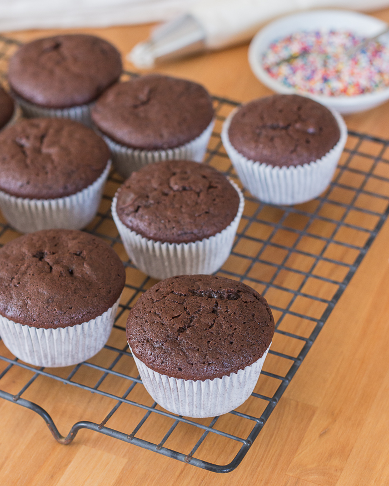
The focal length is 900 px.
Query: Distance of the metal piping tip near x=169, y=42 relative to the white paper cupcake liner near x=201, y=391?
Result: 13.1 in
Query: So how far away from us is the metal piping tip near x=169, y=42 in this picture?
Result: 25.8 in
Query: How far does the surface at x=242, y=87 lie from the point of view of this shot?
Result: 25.5 in
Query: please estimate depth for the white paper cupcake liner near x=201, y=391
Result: 15.8 in
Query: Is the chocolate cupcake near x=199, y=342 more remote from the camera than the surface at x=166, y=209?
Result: no
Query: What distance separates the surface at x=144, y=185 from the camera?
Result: 18.9 in
